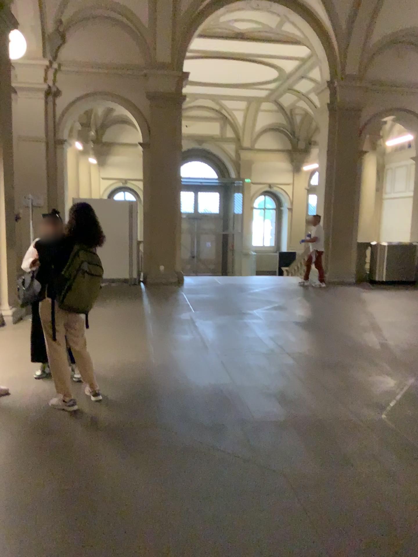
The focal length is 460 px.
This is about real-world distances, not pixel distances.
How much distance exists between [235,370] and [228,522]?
7.81 feet

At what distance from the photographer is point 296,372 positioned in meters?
4.66

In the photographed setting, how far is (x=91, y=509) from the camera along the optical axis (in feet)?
7.91

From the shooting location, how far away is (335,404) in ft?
12.6

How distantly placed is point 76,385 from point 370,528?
265cm

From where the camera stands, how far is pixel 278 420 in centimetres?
354

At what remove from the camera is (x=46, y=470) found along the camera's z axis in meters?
2.77

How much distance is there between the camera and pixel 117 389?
4.08m

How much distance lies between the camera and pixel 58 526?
7.45 ft

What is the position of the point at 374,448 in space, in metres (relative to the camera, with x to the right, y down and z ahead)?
(1.11, 1.16, 3.13)

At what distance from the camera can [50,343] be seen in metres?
3.54

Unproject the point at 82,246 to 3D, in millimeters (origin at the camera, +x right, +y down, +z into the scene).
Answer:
(-944, -230, 3434)

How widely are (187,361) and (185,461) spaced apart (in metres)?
2.03

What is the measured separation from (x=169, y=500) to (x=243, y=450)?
2.38ft

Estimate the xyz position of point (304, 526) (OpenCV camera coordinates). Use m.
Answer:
(0.47, 1.25, 2.31)

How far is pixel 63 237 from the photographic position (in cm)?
339
